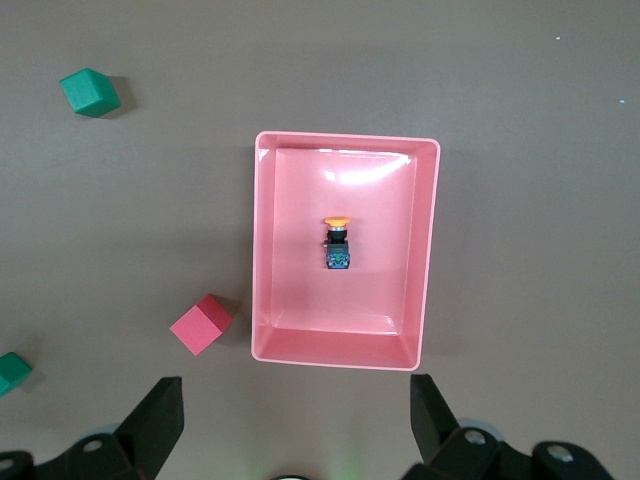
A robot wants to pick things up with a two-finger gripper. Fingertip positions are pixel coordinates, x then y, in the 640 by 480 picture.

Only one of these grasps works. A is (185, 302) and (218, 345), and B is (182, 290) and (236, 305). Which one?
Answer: A

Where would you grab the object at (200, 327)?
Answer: [[176, 314], [229, 331]]

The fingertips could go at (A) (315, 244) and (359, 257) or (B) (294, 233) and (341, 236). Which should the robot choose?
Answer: A

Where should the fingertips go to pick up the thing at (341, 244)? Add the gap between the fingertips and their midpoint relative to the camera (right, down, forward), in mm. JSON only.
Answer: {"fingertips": [[318, 241], [354, 241]], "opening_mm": 57, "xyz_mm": [22, 0, 613]}

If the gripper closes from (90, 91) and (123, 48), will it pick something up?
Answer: No

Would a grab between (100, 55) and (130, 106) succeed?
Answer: No

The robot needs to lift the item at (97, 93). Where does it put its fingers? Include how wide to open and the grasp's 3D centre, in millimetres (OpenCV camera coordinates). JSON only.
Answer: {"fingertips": [[68, 105], [119, 83]], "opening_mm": 88, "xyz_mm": [-347, -223, 581]}

